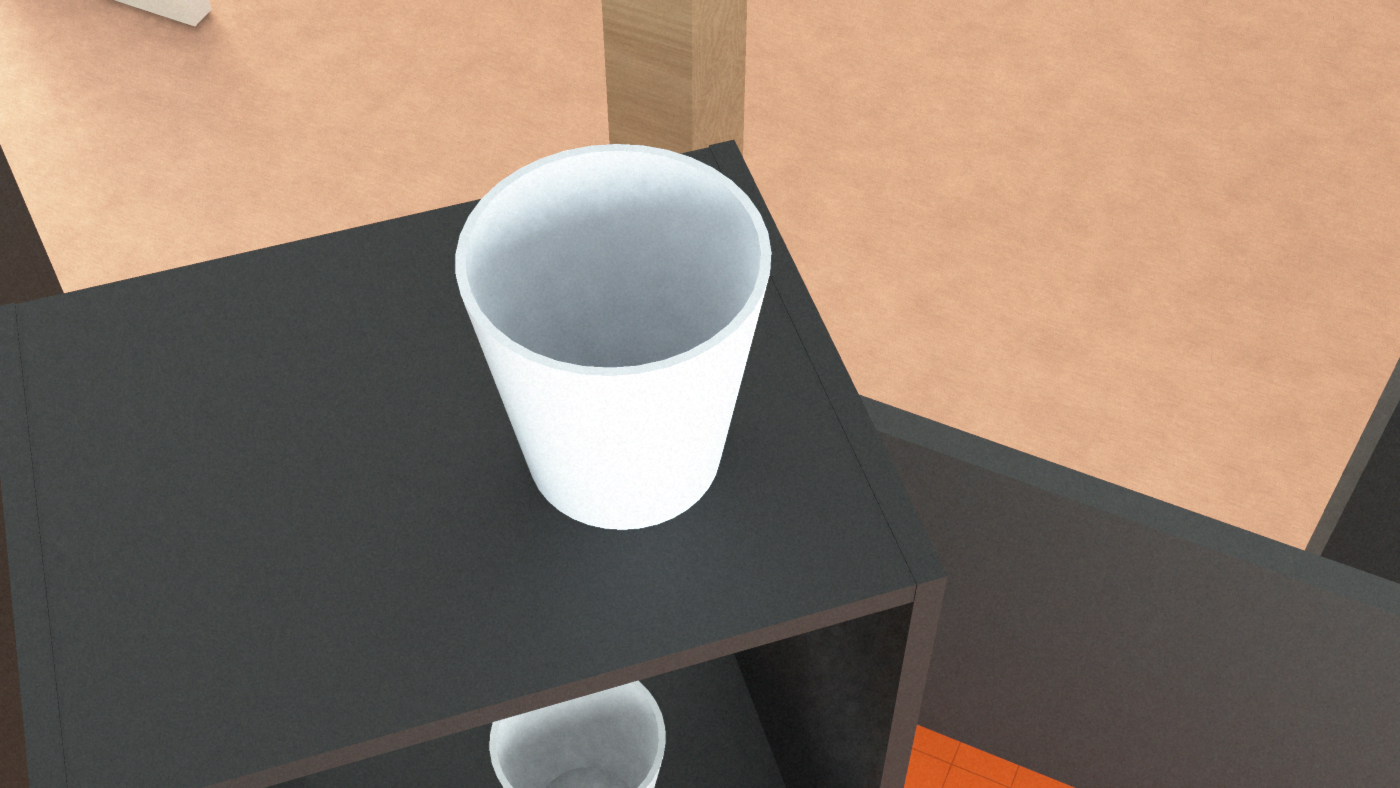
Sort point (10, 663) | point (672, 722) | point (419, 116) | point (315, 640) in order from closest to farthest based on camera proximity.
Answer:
1. point (315, 640)
2. point (672, 722)
3. point (10, 663)
4. point (419, 116)

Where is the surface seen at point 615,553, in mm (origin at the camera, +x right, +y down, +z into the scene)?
(-27, 50, 551)

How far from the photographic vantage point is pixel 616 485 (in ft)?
1.739

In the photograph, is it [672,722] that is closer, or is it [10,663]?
[672,722]

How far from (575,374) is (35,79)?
250.3 centimetres

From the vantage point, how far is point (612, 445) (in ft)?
1.667

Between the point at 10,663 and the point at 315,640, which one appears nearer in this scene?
the point at 315,640

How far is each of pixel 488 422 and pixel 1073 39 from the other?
7.755 feet

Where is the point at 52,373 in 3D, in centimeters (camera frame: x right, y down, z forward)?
(-22.2, -0.7, 59.6)

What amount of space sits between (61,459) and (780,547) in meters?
0.238

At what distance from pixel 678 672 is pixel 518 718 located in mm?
114

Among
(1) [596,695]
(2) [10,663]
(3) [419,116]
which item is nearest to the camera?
(1) [596,695]

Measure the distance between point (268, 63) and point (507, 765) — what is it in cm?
216.2

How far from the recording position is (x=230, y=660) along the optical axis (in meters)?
0.527

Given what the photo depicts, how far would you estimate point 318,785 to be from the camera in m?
0.837

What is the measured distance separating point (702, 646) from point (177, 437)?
0.628 ft

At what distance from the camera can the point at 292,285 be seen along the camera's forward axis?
62.1 centimetres

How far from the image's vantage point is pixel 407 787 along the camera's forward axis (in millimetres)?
836

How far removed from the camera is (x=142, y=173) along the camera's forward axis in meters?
2.588

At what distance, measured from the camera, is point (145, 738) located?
20.10 inches

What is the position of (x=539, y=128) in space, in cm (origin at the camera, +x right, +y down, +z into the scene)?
(-24.4, -40.4, 264.8)

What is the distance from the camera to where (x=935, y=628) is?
56.9 centimetres
